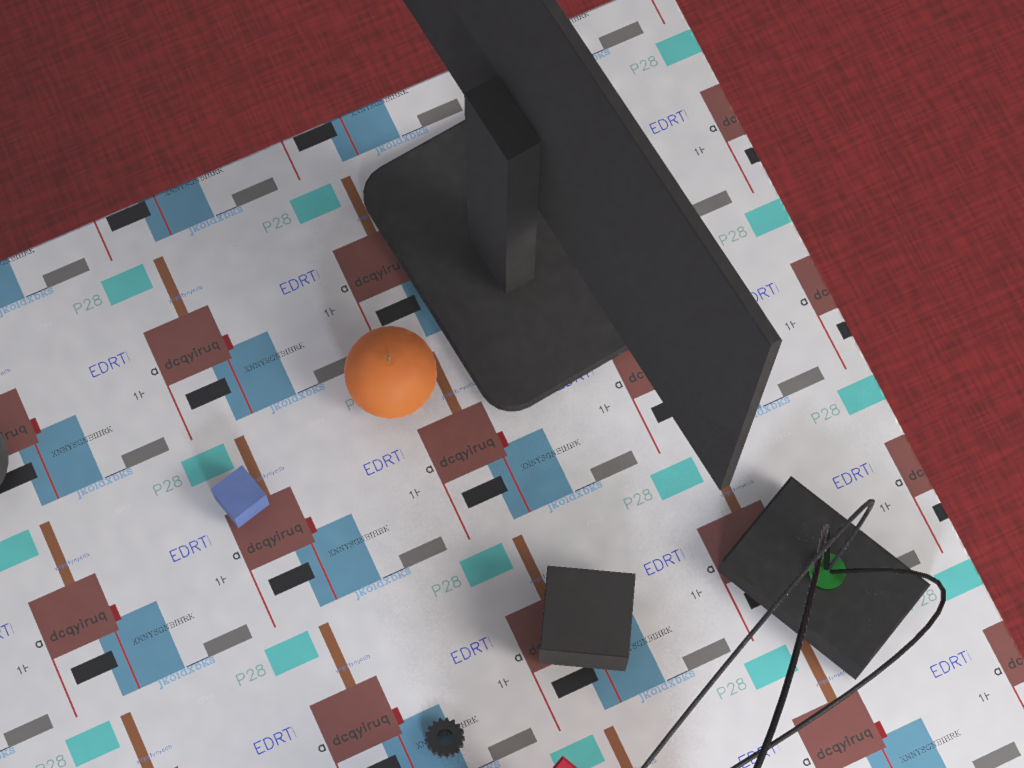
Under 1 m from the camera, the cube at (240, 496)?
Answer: No.
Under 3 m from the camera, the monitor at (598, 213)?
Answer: Yes.
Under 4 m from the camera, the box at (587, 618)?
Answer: Yes.
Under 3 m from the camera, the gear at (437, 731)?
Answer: Yes.
